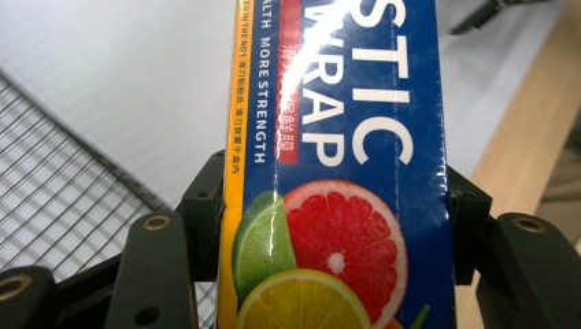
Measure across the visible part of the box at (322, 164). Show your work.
Real size ≈ 5.3 cm
Opposite edges: (226, 164), (444, 164)
Apparent size = 444 − 226 = 218 px
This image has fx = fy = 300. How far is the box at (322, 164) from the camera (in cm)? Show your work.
Distance from the camera = focal length × real size / apparent size = 300 × 5.3 / 218 = 7.3 cm
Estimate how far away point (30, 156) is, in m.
0.231
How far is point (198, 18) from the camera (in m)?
0.272
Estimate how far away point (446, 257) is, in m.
0.068
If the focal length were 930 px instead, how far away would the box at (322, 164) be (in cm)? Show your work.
Distance from the camera = focal length × real size / apparent size = 930 × 5.3 / 218 = 22.6 cm
